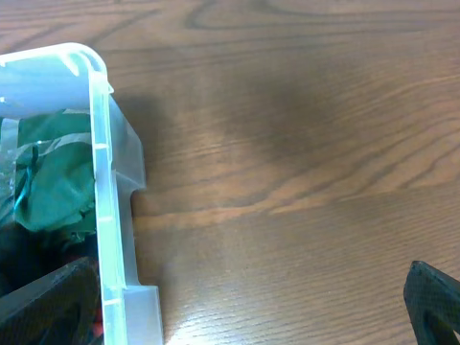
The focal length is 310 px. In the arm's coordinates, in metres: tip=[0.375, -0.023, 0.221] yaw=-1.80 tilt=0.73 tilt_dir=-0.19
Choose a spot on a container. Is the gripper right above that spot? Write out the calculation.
Container: pixel (18, 85)
Spot straight below the gripper: (258, 273)
Offset right in the picture ≈ -0.189 m
Offset up in the picture ≈ 0.142 m
Picture right, in the arm's axes = (cos(yaw), sin(yaw)) = (cos(-1.80), sin(-1.80)) = (-0.227, -0.974)
Picture up, in the arm's axes = (-sin(yaw), cos(yaw)) = (0.974, -0.227)
Move = offset right × picture right + offset up × picture up = -0.189 × (-0.227, -0.974) + 0.142 × (0.974, -0.227) = (0.181, 0.152) m
Goal = tip + move = (0.375, -0.023) + (0.181, 0.152) = (0.556, 0.129) m
Distance to move = √(0.181² + 0.152²) = 0.236 m
Lined up (within 0.02 m)? 0.236 ≥ 0.02, so no
